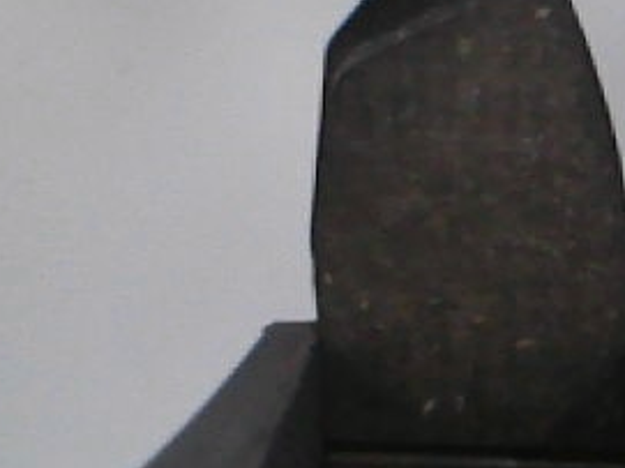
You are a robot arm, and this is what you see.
how far past the point at 413,296 is the point at 56,316, depth-wise 61 inches
Checking: how far is the point at 517,342 from my camera right now? 5 inches
Let me check the distance from the point at 56,316 to the point at 441,141. 62 inches
